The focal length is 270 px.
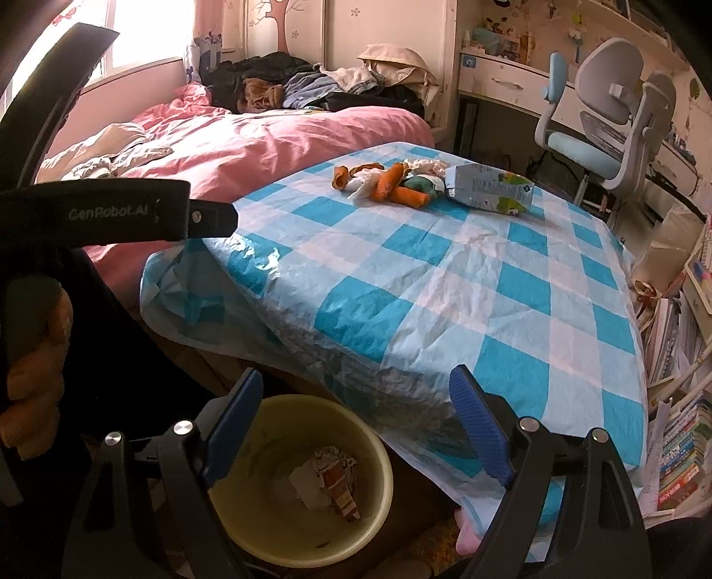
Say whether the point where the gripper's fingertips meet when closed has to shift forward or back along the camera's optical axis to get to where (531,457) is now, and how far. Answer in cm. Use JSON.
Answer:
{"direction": "back", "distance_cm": 7.3}

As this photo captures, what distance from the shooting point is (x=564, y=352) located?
0.530 feet

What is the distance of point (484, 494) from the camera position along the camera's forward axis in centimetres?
19.0

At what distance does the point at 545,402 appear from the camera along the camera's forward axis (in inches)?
5.26

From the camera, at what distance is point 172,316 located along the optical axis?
25.5 centimetres

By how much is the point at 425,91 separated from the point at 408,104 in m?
0.164

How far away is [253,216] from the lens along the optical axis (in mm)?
274

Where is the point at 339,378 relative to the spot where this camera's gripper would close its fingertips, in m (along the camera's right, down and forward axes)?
(-0.014, 0.027, 0.085)

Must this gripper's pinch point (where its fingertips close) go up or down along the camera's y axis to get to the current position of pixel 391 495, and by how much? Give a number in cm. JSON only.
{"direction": "down", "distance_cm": 17.3}

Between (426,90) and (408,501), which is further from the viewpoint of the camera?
(426,90)

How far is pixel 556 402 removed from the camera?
0.436 ft

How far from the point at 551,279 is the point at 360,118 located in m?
0.555

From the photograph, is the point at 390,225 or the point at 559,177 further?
the point at 559,177

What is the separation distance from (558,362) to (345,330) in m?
0.157

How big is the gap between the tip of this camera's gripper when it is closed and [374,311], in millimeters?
64

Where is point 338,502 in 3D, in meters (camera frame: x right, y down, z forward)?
(-0.028, 0.321, 0.345)

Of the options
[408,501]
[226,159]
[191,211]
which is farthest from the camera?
[408,501]

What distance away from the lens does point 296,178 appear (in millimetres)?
355

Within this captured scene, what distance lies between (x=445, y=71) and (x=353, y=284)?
3.629ft

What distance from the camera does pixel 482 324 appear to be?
182mm

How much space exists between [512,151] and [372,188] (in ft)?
4.728

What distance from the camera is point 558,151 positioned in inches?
22.96

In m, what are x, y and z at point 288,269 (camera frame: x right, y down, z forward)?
(-0.054, -0.024, 0.213)

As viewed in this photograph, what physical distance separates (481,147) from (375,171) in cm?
141.5

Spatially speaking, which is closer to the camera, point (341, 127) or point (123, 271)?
point (123, 271)

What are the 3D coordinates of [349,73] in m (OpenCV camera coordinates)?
(-0.027, -0.845, 0.768)

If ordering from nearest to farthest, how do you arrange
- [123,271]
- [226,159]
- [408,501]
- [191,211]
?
[191,211]
[123,271]
[226,159]
[408,501]
